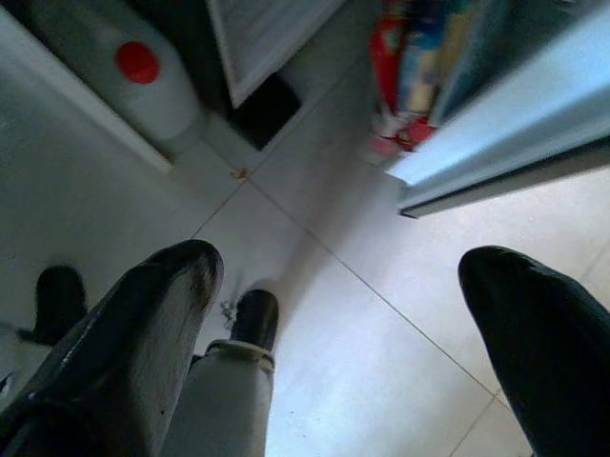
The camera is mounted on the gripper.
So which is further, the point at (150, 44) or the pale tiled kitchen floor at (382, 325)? the pale tiled kitchen floor at (382, 325)
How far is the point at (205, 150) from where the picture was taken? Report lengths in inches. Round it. 26 inches
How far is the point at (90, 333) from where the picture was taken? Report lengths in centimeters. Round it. 6 centimeters
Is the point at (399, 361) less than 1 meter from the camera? yes
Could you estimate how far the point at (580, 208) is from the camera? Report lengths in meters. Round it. 0.73 meters
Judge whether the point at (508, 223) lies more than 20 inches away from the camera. yes
